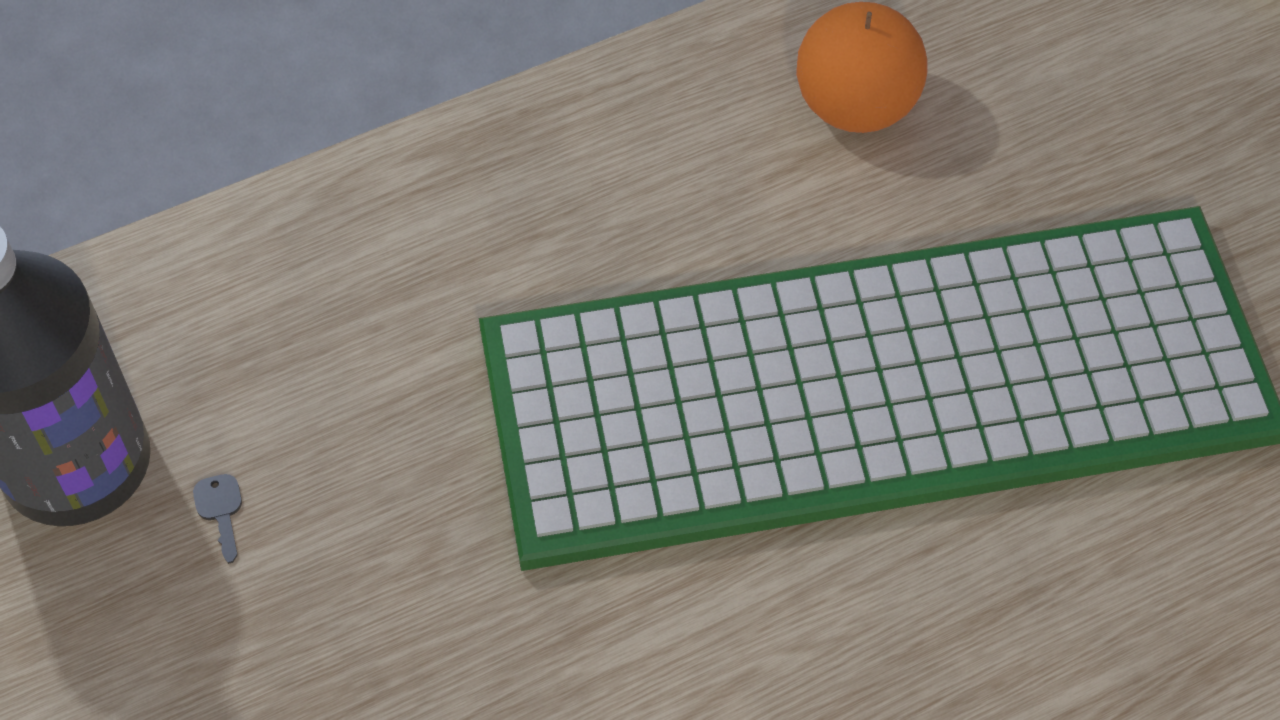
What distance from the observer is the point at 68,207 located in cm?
216.1

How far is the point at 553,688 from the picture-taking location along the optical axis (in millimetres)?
866

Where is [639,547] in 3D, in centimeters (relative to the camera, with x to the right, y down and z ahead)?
(0.0, 8.4, 89.5)

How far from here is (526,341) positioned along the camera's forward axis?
3.079 feet

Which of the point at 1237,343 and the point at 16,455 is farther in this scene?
the point at 1237,343

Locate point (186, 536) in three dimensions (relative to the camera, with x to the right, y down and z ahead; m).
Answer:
(-0.205, 0.080, 0.905)

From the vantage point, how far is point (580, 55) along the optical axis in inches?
41.39

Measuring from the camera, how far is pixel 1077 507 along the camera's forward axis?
0.911 meters

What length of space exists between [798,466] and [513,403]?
134 millimetres

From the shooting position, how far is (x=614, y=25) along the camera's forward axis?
229.3 cm

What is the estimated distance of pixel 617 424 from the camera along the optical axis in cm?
91.5

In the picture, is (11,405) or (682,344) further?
(682,344)

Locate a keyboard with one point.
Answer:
(871, 385)

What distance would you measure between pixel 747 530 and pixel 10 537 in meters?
0.333

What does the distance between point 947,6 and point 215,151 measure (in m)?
1.296

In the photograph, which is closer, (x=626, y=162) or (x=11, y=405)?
(x=11, y=405)

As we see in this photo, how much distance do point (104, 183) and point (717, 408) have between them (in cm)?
141.8

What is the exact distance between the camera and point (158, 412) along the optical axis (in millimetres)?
939
